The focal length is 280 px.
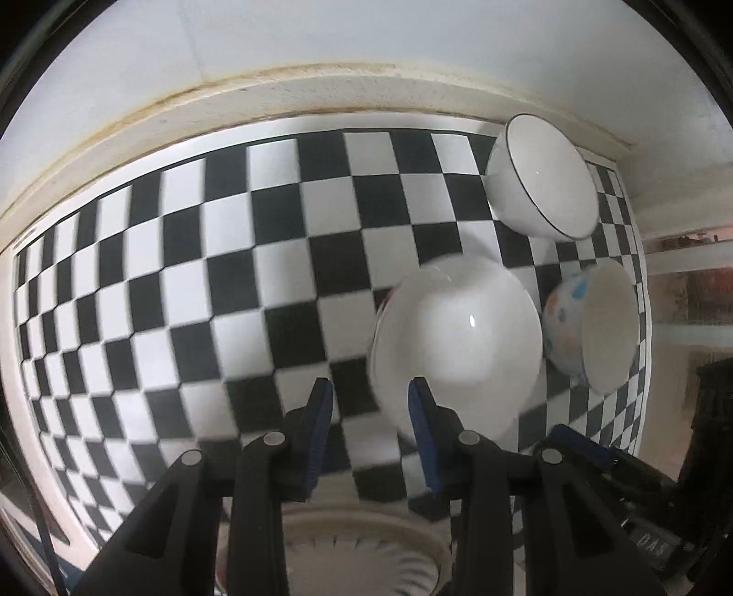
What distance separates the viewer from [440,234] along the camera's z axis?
19.9cm

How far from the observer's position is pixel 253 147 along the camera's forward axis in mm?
174

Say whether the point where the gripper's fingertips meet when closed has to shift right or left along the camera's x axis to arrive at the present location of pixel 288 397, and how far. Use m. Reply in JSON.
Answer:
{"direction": "left", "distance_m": 0.053}

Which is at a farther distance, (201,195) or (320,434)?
(201,195)

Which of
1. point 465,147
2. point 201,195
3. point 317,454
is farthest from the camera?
point 465,147

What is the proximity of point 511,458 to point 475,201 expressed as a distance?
7.84 inches

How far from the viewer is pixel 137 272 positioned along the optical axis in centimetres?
15.6

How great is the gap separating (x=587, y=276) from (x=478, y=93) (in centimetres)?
18.0

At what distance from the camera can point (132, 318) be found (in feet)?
0.507

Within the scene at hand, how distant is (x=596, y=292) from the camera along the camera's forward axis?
0.153 meters

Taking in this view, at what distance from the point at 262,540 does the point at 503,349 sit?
17.9 cm

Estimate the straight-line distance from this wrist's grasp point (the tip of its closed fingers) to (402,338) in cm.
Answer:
5.1

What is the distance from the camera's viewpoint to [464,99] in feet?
0.614

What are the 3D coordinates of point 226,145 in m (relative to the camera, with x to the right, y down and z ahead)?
(-0.110, -0.128, 0.169)

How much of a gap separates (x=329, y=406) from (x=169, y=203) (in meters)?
0.189

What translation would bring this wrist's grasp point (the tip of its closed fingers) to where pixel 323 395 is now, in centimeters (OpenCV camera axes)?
(-1.7, -0.3, -2.9)

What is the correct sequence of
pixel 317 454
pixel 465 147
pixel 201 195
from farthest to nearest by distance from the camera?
pixel 465 147 > pixel 201 195 > pixel 317 454

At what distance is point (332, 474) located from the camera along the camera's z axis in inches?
7.07

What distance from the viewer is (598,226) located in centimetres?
24.1

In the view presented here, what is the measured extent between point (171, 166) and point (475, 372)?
0.927 ft

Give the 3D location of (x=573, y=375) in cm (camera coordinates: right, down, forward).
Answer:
(16.5, 5.1, 17.8)

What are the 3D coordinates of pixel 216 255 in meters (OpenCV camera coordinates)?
(-0.104, -0.038, 0.169)

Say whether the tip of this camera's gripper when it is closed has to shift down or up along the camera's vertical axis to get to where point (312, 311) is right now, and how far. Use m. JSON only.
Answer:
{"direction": "up", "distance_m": 0.035}

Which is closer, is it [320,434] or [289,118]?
[320,434]

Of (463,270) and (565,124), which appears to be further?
(565,124)

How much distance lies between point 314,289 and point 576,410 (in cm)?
28.8

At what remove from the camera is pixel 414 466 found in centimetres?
19.1
